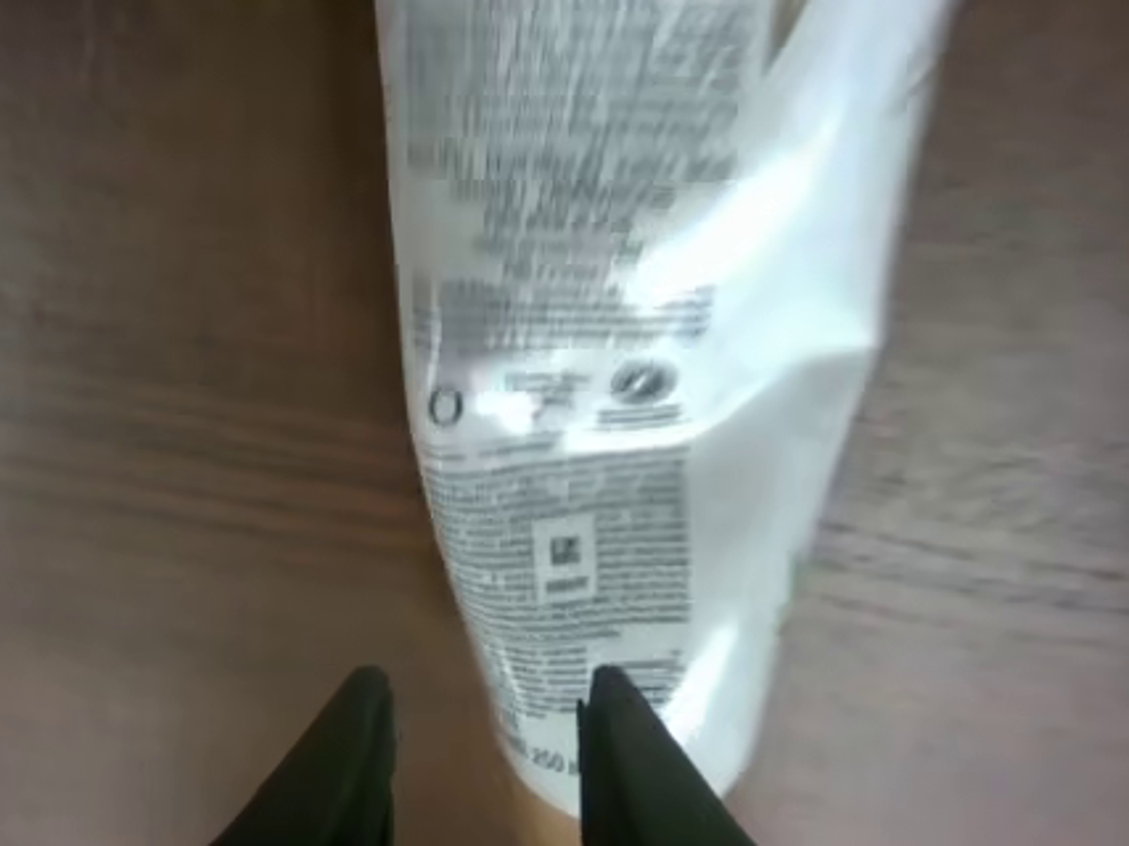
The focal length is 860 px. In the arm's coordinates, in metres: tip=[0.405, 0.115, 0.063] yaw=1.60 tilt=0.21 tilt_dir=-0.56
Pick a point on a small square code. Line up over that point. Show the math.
Small square code: pixel (569, 556)
Spot straight below the gripper: (506, 501)
Gap right in the picture ≈ 0.010 m
Gap up in the picture ≈ -0.009 m
Picture right, in the arm's axes = (cos(yaw), sin(yaw)) = (cos(1.60), sin(1.60)) = (-0.029, 1.000)
Picture up, in the arm's axes = (-sin(yaw), cos(yaw)) = (-1.000, -0.029)
Move = gap right × picture right + gap up × picture up = 0.010 × (-0.029, 1.000) + (-0.009) × (-1.000, -0.029) = (0.009, 0.010) m
New position = tip + move = (0.405, 0.115) + (0.009, 0.010) = (0.414, 0.125) m
Length of the move = √(0.009² + 0.010²) = 0.013 m
Lined up before the move (within 0.02 m)? 0.013 < 0.02, so yes
